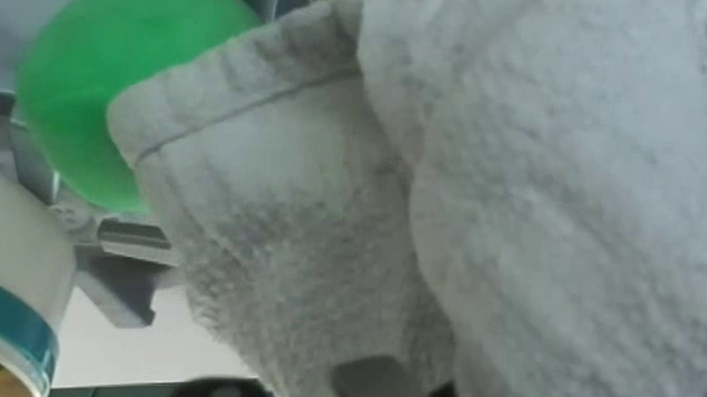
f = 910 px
Comparing point 42,230 and point 555,388, the more distant object is point 42,230.
A string stretched from point 42,230 to point 555,388 would measure 23 cm.
Seen from the camera, point 615,356 lies at a depth of 12 cm.
Of point 8,44 and point 705,371, the more remote from the camera is point 8,44.
The real-world distance between point 530,361 and point 701,370 is approximately 2 cm.
The estimated depth of point 530,361 from the camera is 12 cm.
The distance separating point 705,371 and point 8,44 is roughly 24 cm.
By my estimate, point 701,370 is 12 cm from the camera.
